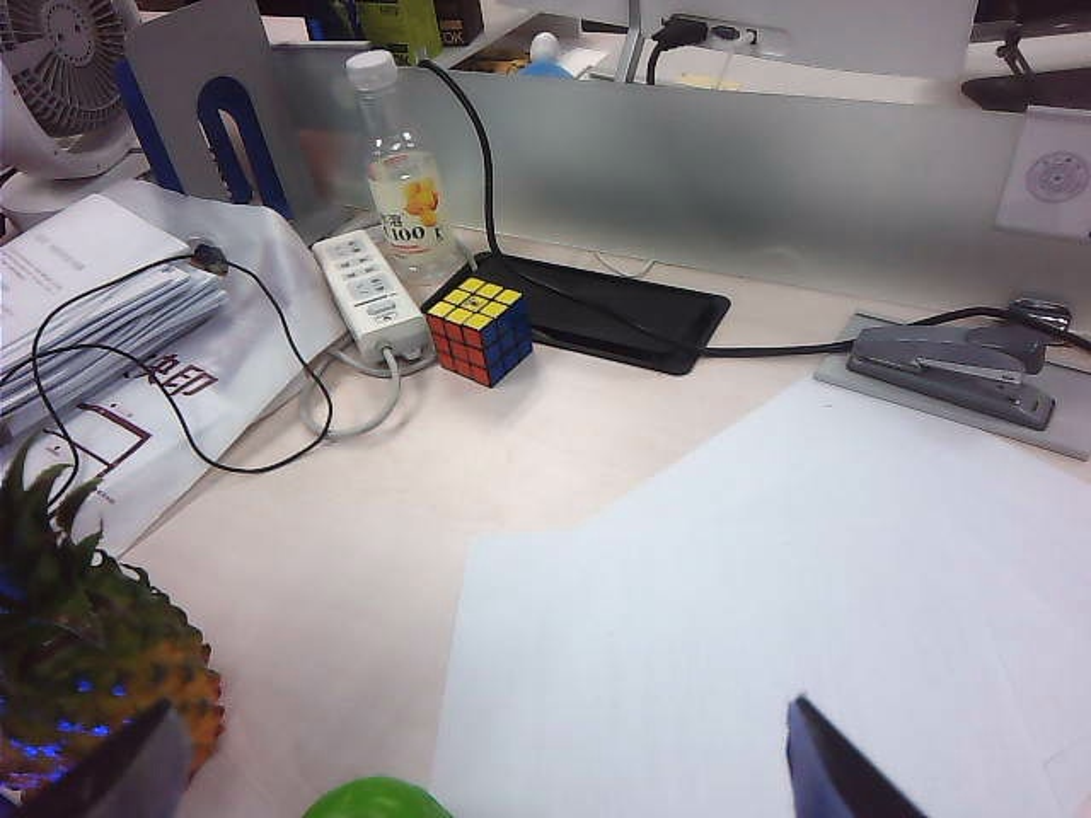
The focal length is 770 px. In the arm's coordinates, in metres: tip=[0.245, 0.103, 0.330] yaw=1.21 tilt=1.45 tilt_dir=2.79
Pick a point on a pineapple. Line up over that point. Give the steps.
Pineapple: at (96, 646)
Going straight down, the gripper lands: below the image
Offset right in the image ≈ -0.217 m
Offset up in the image ≈ 0.146 m
Image right, in the arm's axes = (cos(yaw), sin(yaw)) = (cos(1.21), sin(1.21)) = (0.353, 0.936)
Image up, in the arm's axes = (-sin(yaw), cos(yaw)) = (-0.936, 0.353)
Move = offset right × image right + offset up × image up = -0.217 × (0.353, 0.936) + 0.146 × (-0.936, 0.353) = (-0.213, -0.152) m
Target = tip + move = (0.245, 0.103) + (-0.213, -0.152) = (0.032, -0.049) m
Length of the move = √((-0.213)² + (-0.152)²) = 0.262 m
Already lined up (within 0.02 m)? 0.262 ≥ 0.02, so no
